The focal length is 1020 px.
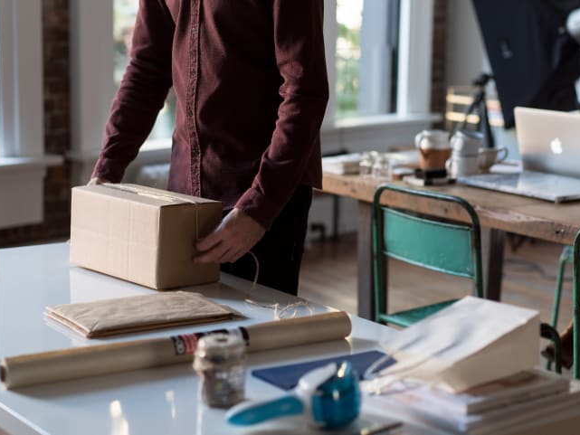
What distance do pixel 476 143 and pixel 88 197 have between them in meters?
1.74

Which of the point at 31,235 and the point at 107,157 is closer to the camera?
the point at 107,157

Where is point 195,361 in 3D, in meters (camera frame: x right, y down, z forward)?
(-0.12, 0.19, 1.33)

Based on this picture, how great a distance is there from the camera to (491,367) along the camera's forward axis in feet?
4.20

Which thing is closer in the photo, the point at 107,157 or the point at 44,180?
the point at 107,157

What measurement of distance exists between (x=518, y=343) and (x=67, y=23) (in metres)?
3.76

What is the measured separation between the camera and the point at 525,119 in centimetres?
337

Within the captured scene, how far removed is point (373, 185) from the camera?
3.25m

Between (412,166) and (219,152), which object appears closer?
(219,152)

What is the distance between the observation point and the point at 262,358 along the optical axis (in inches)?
60.5

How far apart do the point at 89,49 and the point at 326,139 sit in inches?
63.8

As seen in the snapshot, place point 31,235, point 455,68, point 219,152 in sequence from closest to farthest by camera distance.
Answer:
point 219,152 → point 31,235 → point 455,68

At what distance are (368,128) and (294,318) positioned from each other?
448cm

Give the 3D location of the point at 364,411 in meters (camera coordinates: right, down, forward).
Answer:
(0.09, 0.25, 1.29)

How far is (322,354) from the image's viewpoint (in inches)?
61.7

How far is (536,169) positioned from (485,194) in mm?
430

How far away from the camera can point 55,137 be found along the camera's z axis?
4.75m

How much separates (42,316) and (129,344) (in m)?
0.29

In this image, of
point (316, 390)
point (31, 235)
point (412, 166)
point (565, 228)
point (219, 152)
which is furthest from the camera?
point (31, 235)

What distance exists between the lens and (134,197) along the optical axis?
75.3 inches

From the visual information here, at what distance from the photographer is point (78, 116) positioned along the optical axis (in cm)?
472

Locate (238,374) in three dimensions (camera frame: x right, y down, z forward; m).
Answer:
(-0.07, 0.20, 1.32)

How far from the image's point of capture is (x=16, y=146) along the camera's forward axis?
4.54 meters
